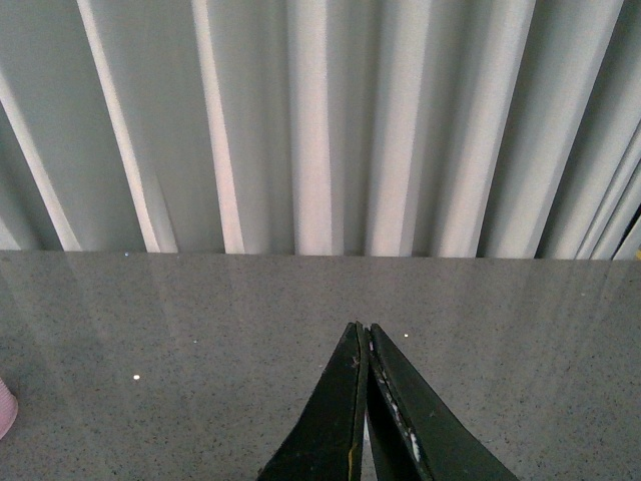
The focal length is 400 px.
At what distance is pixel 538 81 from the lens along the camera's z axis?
0.49m

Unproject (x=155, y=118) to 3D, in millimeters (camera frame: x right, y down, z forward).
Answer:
(-218, -167, 524)

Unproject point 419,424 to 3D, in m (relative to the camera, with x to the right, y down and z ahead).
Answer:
(0.016, 0.030, 0.066)

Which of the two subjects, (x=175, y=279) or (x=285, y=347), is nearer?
(x=285, y=347)

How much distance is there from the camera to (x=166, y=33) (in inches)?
18.98

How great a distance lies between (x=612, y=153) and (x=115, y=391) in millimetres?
646

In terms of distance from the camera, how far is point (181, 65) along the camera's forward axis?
504 mm

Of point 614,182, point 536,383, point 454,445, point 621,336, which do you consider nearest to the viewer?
point 454,445

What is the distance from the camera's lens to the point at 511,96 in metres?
0.47

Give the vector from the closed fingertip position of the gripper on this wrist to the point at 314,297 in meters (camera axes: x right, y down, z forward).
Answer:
(-0.016, 0.046, 0.432)

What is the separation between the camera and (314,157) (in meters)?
0.54

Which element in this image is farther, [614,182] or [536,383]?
[614,182]

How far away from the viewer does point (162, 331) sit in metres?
0.47

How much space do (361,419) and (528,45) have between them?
55.7 centimetres

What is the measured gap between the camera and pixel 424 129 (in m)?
0.52

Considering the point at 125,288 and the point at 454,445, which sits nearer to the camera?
the point at 454,445

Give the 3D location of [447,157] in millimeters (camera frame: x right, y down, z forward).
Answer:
(178, -124, 561)

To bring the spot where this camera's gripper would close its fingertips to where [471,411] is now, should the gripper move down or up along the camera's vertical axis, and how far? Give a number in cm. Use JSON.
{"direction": "down", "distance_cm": 13.6}

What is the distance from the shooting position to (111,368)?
16.63 inches

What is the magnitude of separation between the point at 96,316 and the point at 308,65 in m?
0.40

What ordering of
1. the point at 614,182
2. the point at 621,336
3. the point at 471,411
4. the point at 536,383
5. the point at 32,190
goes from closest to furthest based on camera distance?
the point at 471,411 → the point at 536,383 → the point at 621,336 → the point at 614,182 → the point at 32,190

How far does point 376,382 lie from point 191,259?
573mm

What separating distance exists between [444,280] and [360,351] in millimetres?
511

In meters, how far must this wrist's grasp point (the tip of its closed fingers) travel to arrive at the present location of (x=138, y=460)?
0.33

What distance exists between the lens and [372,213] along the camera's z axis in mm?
602

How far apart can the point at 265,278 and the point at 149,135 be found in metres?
0.25

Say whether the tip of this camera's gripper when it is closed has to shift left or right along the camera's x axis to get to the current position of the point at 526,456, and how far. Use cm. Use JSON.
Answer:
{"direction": "right", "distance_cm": 16.9}
